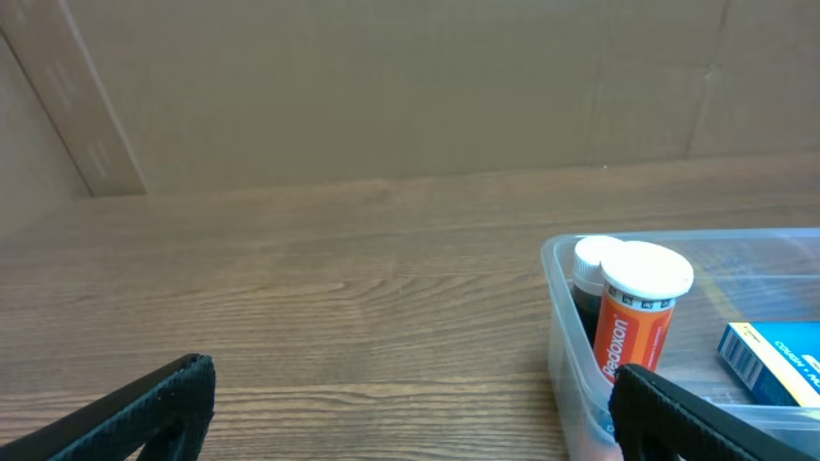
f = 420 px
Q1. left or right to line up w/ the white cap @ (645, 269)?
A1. Right.

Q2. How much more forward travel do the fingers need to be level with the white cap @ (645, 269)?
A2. 0.073 m.

